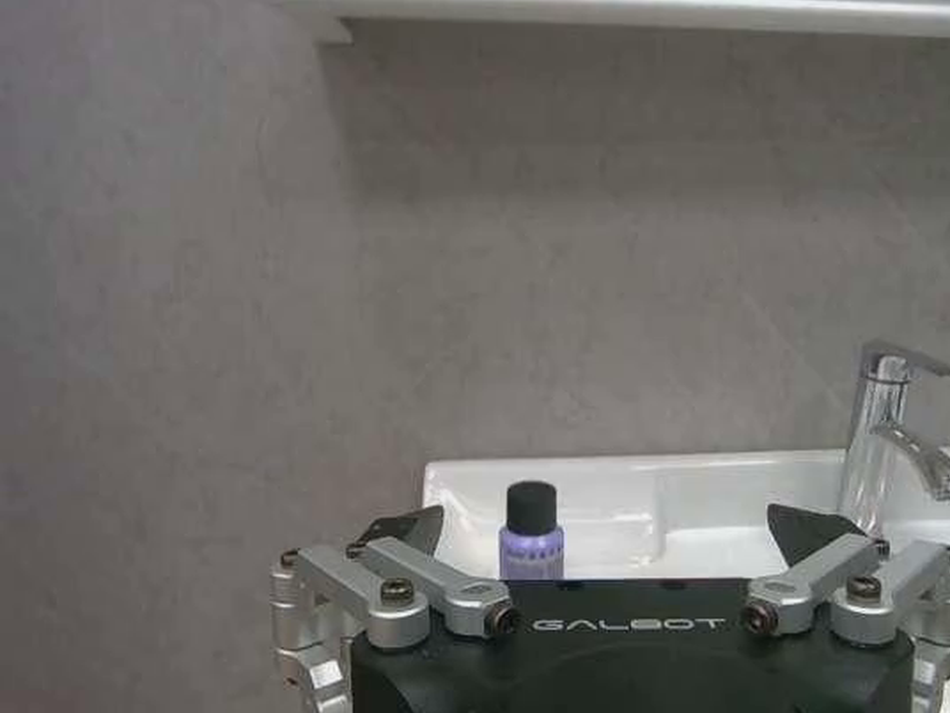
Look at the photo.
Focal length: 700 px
In the real world, how wide is the black cap in centimetres? A rough figure will do.
3

Give the depth of the black cap relative to the camera. (in centimetres) A rough figure will do.
46

